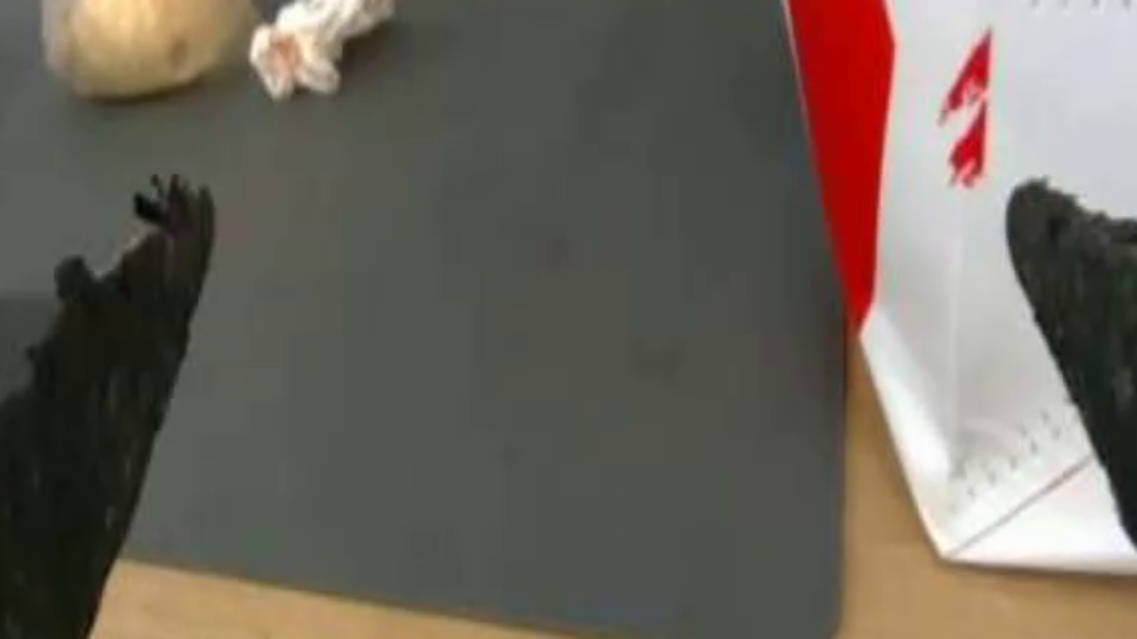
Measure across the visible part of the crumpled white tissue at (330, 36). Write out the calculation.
True size ≈ 7.4 cm
Edges: (255, 75), (392, 5)
Apparent size = sqrt((392 - 255)^2 + (75 - 5)^2) = 154 px
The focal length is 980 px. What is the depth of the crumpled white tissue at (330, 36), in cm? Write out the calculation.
Distance = focal length * true size / apparent size = 980 * 7.4 / 154 = 47.1 cm
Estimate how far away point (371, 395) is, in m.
0.277
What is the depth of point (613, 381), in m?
0.270
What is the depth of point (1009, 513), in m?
0.207
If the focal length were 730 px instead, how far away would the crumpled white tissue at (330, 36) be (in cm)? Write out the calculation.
Distance = focal length * true size / apparent size = 730 * 7.4 / 154 = 35.1 cm
